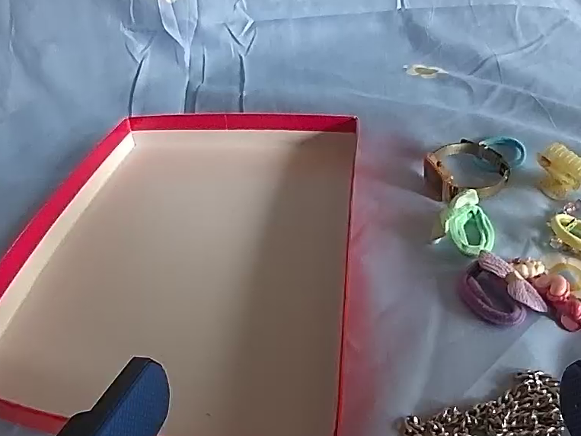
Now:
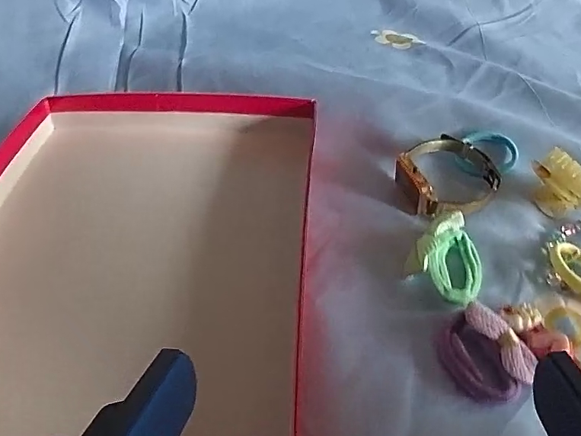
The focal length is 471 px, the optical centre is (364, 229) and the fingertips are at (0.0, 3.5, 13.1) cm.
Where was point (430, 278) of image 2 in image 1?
[451, 238]
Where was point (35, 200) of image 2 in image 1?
[121, 198]
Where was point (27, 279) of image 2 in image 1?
[114, 256]
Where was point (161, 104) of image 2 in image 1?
[228, 123]
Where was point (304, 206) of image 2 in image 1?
[350, 198]
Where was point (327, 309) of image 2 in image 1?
[369, 266]
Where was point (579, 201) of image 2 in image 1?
[575, 182]
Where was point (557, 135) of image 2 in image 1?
[561, 137]
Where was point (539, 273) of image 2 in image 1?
[544, 239]
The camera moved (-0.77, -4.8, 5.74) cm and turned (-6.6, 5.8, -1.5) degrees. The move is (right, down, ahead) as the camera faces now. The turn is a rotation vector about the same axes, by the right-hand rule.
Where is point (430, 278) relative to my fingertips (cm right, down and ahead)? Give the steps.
Same point in image 1: (451, 238)
Lens distortion: small
Corrected for the turn = (451, 238) rotated by (6.6, -5.8, 1.5) degrees = (403, 185)
Parallax in y = 185 - 278 = -93 px
Pixels from centre = 185 - 229 = -44 px
Depth = (focal length * move down - pixels from centre * move ahead) / parallax = (471 * (-4.8) - (-44) * 5.74) / (-93) = (-2260.8 - (-252.56)) / (-93) = -2008.24 / (-93) = 21.6 cm
Right of the camera = (x - centre x) * depth / focal length = (430 - 364) * 21.6 / 471 = 3.0 cm
Down from the camera = (y - centre y) * depth / focal length = (278 - 229) * 21.6 / 471 = 2.2 cm
From the fingertips = (right, down, depth) - fingertips = (3.0, 2.2, 21.6) - (0.0, 3.5, 13.1) = (3.0, -1.3, 8.5) cm
Would closing now pinch that exact spot? no
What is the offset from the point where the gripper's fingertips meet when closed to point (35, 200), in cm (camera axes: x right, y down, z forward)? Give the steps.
Same point in image 1: (121, 198)
Lens distortion: significant, but it mostly cancels in the depth
Corrected for the turn = (121, 198) rotated by (6.6, -5.8, 1.5) degrees = (54, 132)
Parallax in y = 132 - 200 = -68 px
Pixels from centre = 132 - 229 = -97 px
Depth = (focal length * move down - pixels from centre * move ahead) / parallax = (471 * (-4.8) - (-97) * 5.74) / (-68) = (-2260.8 - (-556.78)) / (-68) = -1704.02 / (-68) = 25.1 cm
Right of the camera ≈ -21.4 cm
Down from the camera ≈ -1.9 cm
From the fingertips = (right, down, depth) - fingertips = (-21.4, -1.9, 25.1) - (0.0, 3.5, 13.1) = (-21.4, -5.4, 12.0) cm
Would closing now pinch that exact spot? no
